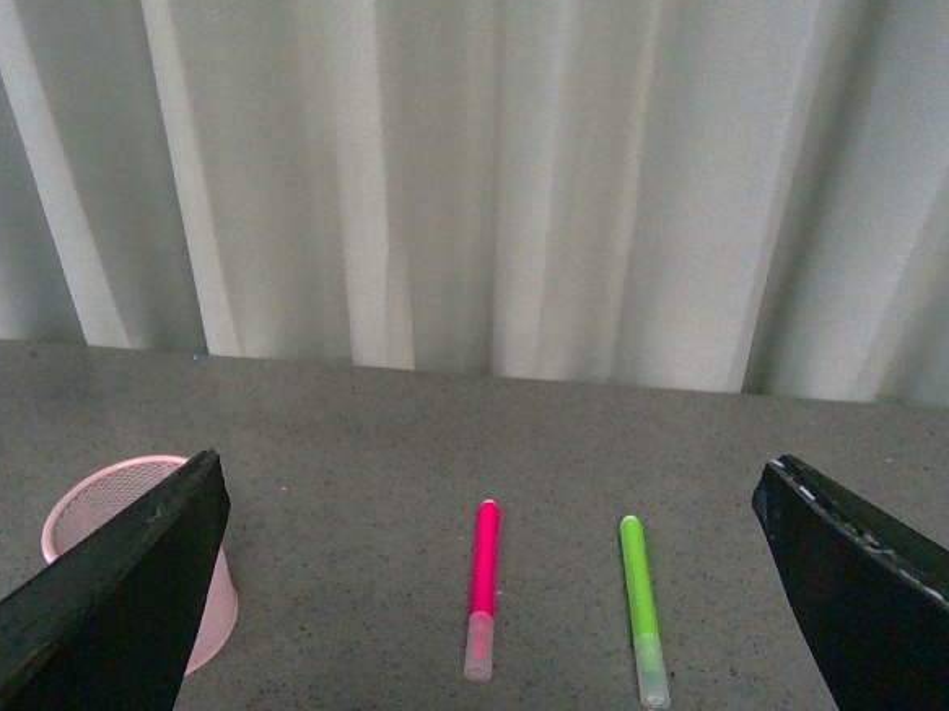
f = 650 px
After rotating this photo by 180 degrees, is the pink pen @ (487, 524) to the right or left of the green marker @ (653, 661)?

Right.

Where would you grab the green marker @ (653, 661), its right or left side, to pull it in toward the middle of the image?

Left.

